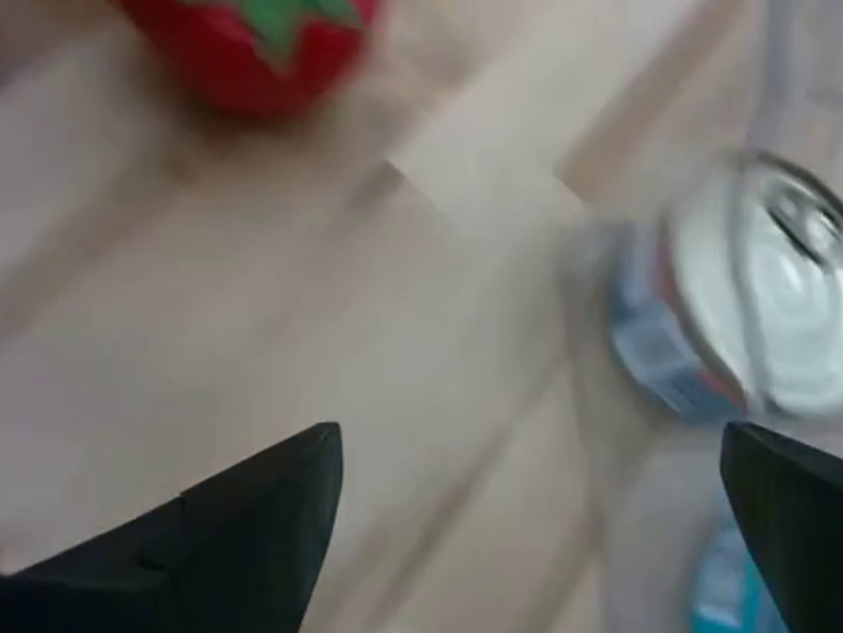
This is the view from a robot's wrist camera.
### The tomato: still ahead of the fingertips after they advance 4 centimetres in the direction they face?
yep

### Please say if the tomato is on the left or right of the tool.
left

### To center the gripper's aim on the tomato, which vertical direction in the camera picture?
up

